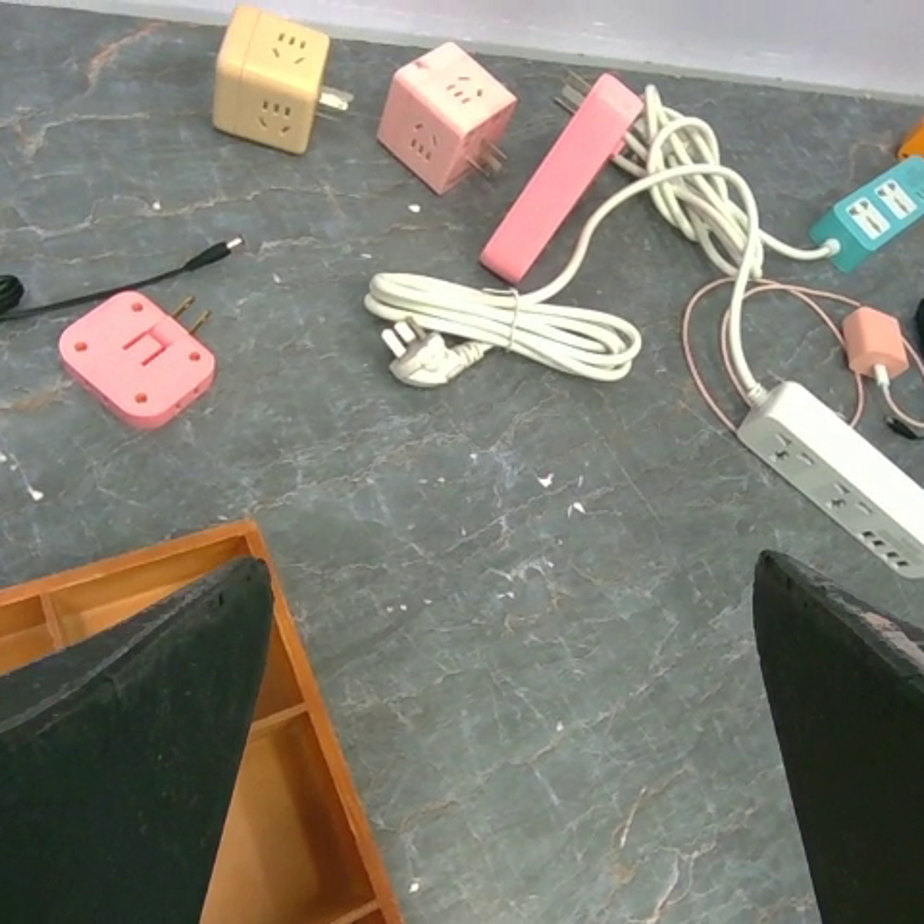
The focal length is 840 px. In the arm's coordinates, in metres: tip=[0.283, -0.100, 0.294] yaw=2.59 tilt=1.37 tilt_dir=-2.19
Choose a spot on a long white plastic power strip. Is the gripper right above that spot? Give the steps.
Long white plastic power strip: at (803, 441)
Where the gripper would land: (321, 755)
Gap right in the image: about 0.275 m
Gap up in the image: about 0.198 m
Image right, in the arm's axes = (cos(yaw), sin(yaw)) = (cos(2.59), sin(2.59)) = (-0.852, 0.524)
Image up, in the arm's axes = (-sin(yaw), cos(yaw)) = (-0.524, -0.852)
Move = gap right * image right + gap up * image up = 0.275 * (-0.852, 0.524) + 0.198 * (-0.524, -0.852) = (-0.338, -0.025) m
Goal = tip + move = (0.283, -0.100) + (-0.338, -0.025) = (-0.055, -0.125) m
Length of the move = sqrt((-0.338)^2 + (-0.025)^2) = 0.339 m
Lined up (within 0.02 m)? 0.339 >= 0.02, so no
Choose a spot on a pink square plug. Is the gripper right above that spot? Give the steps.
Pink square plug: at (141, 360)
Where the gripper would land: (321, 755)
Gap right in the image: about -0.108 m
Gap up in the image: about 0.188 m
Image right, in the arm's axes = (cos(yaw), sin(yaw)) = (cos(2.59), sin(2.59)) = (-0.852, 0.524)
Image up, in the arm's axes = (-sin(yaw), cos(yaw)) = (-0.524, -0.852)
Move = gap right * image right + gap up * image up = -0.108 * (-0.852, 0.524) + 0.188 * (-0.524, -0.852) = (-0.006, -0.217) m
Goal = tip + move = (0.283, -0.100) + (-0.006, -0.217) = (0.277, -0.317) m
Length of the move = sqrt((-0.006)^2 + (-0.217)^2) = 0.217 m
Lined up (within 0.02 m)? 0.217 >= 0.02, so no
